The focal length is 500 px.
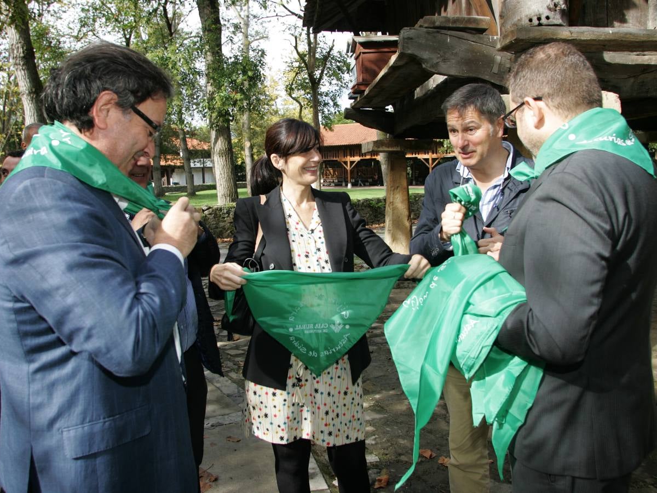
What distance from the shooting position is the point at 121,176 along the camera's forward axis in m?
1.57

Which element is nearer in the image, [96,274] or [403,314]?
[96,274]

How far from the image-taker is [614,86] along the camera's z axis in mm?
5293

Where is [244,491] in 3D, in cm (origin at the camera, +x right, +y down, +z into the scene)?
(-55, 159, 325)

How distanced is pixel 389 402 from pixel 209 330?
8.08ft

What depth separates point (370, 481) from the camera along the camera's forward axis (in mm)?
3392

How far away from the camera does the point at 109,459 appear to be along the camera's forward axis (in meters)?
1.45

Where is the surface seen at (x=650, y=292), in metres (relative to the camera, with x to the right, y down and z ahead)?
(1.05, 0.15, 1.65)

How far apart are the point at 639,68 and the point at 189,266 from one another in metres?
4.48

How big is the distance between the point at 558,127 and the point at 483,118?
1.09m

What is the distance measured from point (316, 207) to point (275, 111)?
4341 cm

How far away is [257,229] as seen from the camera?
2832mm

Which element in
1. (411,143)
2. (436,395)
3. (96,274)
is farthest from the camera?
(411,143)

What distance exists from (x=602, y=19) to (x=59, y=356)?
19.6 feet

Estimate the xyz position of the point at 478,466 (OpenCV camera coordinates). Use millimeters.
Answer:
(797, 1174, 2677)

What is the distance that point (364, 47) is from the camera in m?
7.10

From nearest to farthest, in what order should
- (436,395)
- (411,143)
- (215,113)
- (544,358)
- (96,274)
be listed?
(96,274), (544,358), (436,395), (411,143), (215,113)

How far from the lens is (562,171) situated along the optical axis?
5.09 ft

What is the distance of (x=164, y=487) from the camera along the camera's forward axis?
5.26ft

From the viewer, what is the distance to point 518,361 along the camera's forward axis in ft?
5.63

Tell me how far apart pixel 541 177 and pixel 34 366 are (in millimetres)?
1669

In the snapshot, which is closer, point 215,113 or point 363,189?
point 215,113

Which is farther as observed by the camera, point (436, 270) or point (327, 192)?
point (327, 192)
